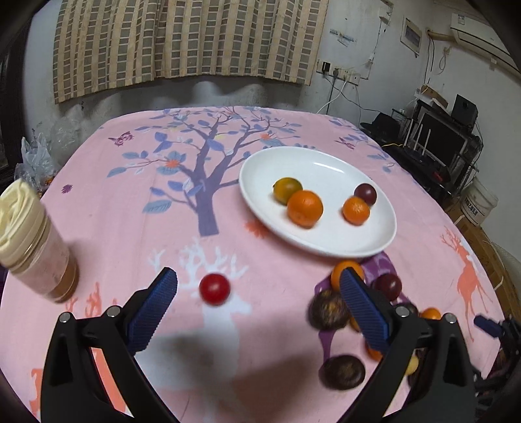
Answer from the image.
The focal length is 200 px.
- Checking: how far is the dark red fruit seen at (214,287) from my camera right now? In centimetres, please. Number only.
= 16.8
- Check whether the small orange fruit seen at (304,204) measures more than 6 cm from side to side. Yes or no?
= no
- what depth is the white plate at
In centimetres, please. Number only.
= 36.1
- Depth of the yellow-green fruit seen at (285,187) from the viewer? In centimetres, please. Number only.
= 26.6
